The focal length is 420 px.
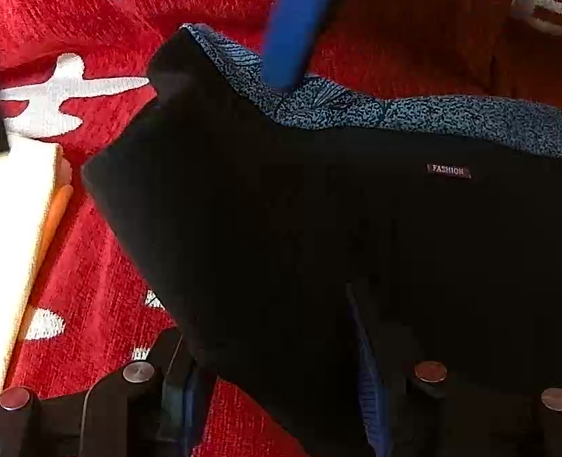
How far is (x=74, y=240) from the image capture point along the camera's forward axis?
0.720 feet

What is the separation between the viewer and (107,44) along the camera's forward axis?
0.948 ft

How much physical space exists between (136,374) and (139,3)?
253 millimetres

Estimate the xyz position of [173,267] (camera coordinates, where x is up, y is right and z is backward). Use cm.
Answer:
(-0.8, -2.3, -8.7)

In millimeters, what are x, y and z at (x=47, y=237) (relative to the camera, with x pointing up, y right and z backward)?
(-8, -134, -216)

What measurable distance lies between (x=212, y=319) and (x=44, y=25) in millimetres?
292

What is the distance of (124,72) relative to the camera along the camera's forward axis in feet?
1.02

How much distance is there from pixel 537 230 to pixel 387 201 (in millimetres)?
72

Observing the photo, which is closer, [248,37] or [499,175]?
[499,175]

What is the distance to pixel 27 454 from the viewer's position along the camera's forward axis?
0.06m

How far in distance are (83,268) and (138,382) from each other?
0.15 metres

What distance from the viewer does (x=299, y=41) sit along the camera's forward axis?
105 mm

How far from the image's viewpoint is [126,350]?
18.3cm

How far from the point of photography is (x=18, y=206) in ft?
0.71

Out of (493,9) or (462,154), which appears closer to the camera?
(462,154)

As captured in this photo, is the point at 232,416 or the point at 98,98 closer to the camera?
the point at 232,416

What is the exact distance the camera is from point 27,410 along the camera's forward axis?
0.07 meters

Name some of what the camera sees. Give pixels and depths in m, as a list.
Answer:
- pants (487, 262): 0.157 m
